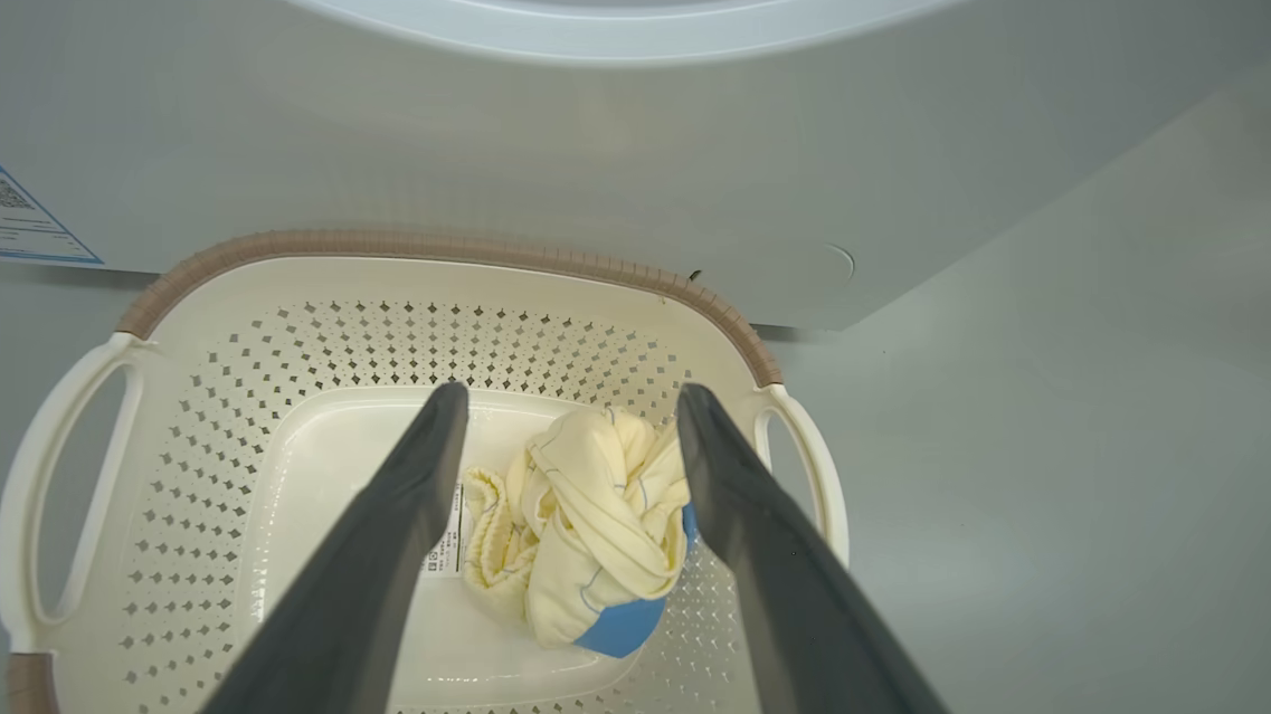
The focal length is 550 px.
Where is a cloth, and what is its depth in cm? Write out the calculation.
Pixel: (576, 551)
Endpoints: (536, 436), (620, 602)
Apparent size = √((620 - 536)² + (602 - 436)²) = 186 px
Real size ≈ 8.4 cm
Distance from the camera = focal length × real size / apparent size = 550 × 8.4 / 186 = 24.8 cm
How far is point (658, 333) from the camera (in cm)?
27.6
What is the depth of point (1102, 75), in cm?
20.5
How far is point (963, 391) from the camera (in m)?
0.452
